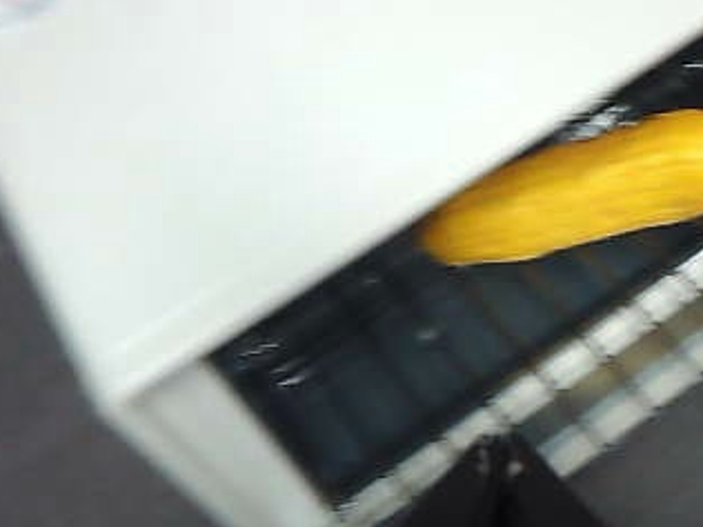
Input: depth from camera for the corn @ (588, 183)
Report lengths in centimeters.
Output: 37.3 cm
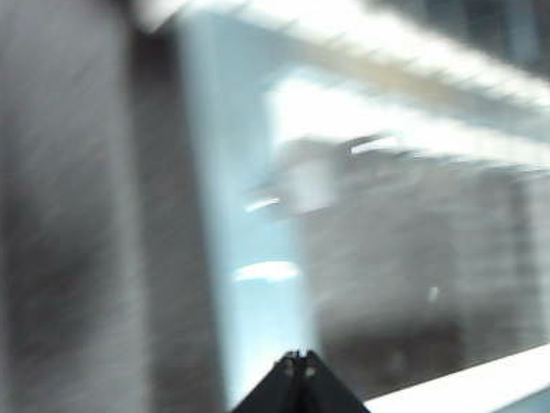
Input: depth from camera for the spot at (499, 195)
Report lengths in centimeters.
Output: 36.9 cm
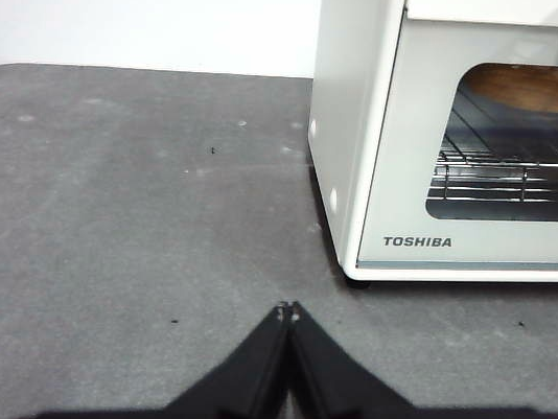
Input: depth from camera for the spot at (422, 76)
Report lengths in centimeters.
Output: 22.3 cm
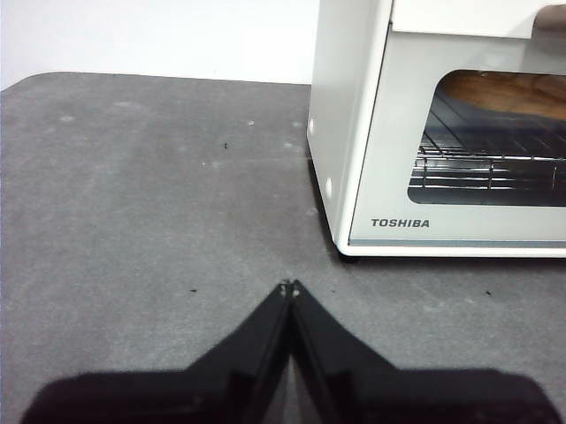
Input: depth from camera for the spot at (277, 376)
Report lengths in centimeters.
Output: 9.7 cm
